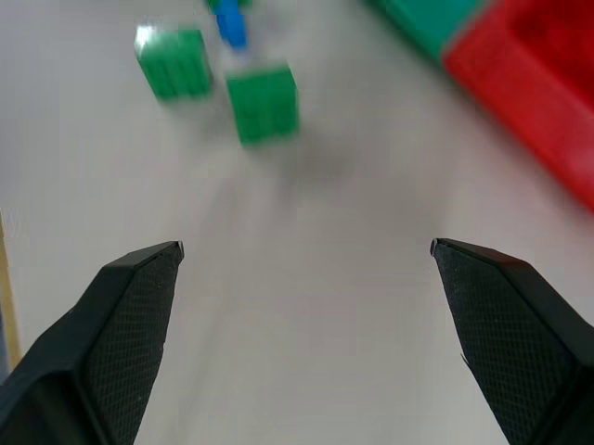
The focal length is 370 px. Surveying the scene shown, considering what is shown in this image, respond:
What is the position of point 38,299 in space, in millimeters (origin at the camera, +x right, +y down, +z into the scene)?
(-118, 37, 170)

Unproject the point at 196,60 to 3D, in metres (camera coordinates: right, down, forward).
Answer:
(-0.050, -0.084, 0.192)

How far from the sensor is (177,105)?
0.21 m

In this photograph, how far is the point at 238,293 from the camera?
16.2 cm

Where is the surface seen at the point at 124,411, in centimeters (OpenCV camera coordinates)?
(-3.0, 3.4, 6.5)

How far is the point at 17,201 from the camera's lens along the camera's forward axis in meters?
0.19

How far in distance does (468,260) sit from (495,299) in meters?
0.01

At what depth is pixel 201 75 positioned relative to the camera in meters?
0.20

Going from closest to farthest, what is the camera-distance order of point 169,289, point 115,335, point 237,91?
point 115,335 → point 169,289 → point 237,91

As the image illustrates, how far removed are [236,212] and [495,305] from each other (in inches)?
5.19

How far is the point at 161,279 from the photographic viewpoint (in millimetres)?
87

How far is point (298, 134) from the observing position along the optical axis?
0.20 m

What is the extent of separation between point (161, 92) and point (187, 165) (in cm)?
4.7

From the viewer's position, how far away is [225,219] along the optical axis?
183 millimetres

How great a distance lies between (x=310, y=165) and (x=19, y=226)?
6.00 inches

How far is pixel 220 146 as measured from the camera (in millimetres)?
201

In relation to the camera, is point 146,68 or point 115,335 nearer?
point 115,335

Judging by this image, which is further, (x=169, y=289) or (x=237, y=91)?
(x=237, y=91)

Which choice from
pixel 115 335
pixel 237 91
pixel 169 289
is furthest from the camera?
pixel 237 91

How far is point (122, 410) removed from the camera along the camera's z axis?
0.07 metres

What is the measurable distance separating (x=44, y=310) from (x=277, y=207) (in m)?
0.12

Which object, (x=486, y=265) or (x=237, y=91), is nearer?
(x=486, y=265)
